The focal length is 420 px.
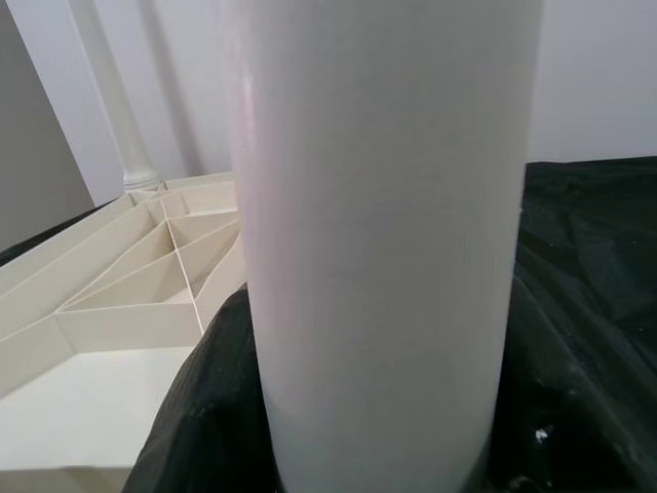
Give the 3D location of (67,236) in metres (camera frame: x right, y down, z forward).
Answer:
(-0.284, -0.004, 0.450)

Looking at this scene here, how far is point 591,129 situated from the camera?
0.468 metres

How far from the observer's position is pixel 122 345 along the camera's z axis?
31.0 cm

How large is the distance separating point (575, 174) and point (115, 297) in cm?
50.0

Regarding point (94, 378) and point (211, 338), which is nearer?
point (211, 338)

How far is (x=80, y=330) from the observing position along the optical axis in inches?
12.27

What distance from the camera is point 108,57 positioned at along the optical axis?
46.7 cm

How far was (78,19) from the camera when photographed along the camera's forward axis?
0.433 m

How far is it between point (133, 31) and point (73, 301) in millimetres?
425

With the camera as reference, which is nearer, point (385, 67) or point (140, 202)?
point (385, 67)

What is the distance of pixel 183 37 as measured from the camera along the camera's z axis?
0.573 metres

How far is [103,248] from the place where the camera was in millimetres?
439

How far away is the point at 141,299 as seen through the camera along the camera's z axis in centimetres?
35.4

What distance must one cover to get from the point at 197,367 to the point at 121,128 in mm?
527

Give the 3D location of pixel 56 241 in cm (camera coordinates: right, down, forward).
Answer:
(-28.9, 0.2, 44.0)

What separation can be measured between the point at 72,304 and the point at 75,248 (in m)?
0.106

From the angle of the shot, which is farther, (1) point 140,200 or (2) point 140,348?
(1) point 140,200

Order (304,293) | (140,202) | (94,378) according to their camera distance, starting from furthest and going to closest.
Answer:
(140,202) → (94,378) → (304,293)

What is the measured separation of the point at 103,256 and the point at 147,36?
0.333 m

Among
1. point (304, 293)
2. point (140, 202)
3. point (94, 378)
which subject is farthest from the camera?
point (140, 202)

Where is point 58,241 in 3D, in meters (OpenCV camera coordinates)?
(-0.288, 0.002, 0.441)

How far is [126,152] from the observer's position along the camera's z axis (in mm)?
525

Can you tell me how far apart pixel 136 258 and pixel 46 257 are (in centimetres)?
9.2
